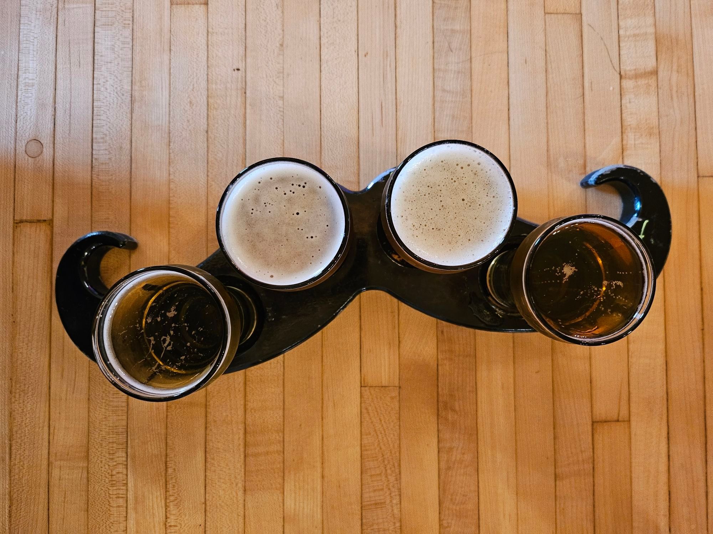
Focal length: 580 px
What's the distance to pixel (1, 395) from the camera position in millimetres? Answer in JSON.

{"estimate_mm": 473}

Guess how far the mustache-shaped beer tray at (354, 276) is from the lens. In millimetres, please. Answer in JSON.

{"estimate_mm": 376}

Measure the mustache-shaped beer tray at (354, 276) to the beer glass at (576, 279), straight line. In millimetres, please. Answer in JSON.

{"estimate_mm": 137}

Which is nearest the camera out of the beer glass at (576, 279) and pixel (618, 386)? Answer in JSON.

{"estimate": "beer glass at (576, 279)"}

I'd like the distance from the camera to pixel (339, 147). In millimetres, please. Answer in JSON.

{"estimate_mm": 481}

What's the distance between the beer flight at (417, 230) and pixel (1, 395) in millimetres? Answer in JSON.

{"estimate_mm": 377}

